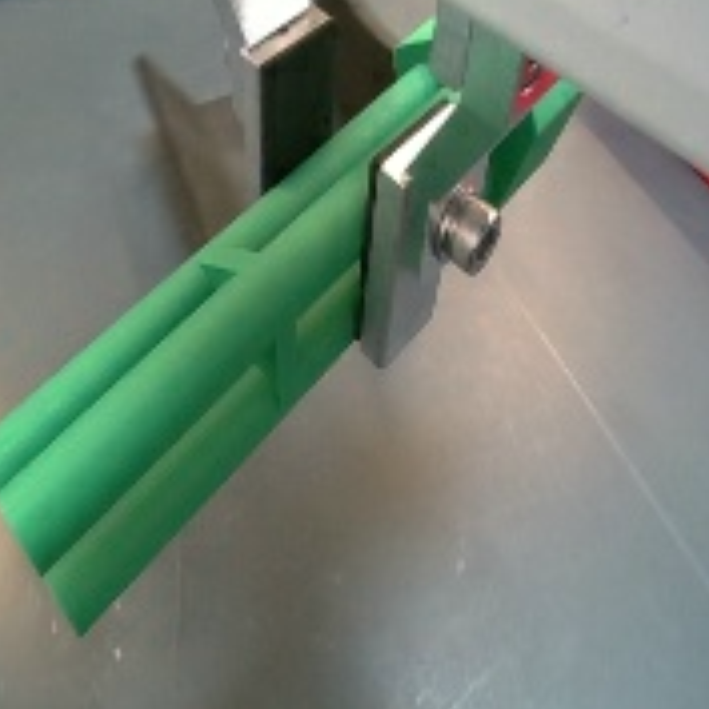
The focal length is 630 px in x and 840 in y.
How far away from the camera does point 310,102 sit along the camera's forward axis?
0.468 feet

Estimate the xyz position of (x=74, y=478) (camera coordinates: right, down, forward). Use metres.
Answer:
(-0.042, 0.014, 0.091)

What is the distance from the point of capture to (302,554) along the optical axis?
22.3cm

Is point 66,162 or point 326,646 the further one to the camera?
point 66,162

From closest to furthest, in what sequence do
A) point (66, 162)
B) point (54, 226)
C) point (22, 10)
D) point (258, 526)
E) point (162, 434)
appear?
point (162, 434)
point (258, 526)
point (54, 226)
point (66, 162)
point (22, 10)

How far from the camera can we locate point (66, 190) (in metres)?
0.32

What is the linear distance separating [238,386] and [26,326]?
199 millimetres

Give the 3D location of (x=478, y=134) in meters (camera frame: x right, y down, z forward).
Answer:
(0.023, -0.030, 0.120)

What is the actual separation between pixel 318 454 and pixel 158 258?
11.5cm

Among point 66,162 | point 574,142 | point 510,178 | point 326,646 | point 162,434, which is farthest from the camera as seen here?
point 574,142

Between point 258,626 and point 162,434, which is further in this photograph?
point 258,626

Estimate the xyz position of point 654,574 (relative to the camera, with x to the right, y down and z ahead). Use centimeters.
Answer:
(10.5, 5.8, 22.6)

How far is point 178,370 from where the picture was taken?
0.339 ft

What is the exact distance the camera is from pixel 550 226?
0.32m

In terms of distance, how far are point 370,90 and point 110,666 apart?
0.22 m

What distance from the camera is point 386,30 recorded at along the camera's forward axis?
294mm

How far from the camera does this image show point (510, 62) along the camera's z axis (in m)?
0.11

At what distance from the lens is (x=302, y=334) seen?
5.09 inches

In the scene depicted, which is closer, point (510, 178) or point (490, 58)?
point (490, 58)

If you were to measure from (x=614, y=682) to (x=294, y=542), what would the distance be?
0.11 meters

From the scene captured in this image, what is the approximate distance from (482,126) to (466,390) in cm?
15.3

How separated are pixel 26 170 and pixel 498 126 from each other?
29.5cm

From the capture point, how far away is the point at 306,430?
250mm
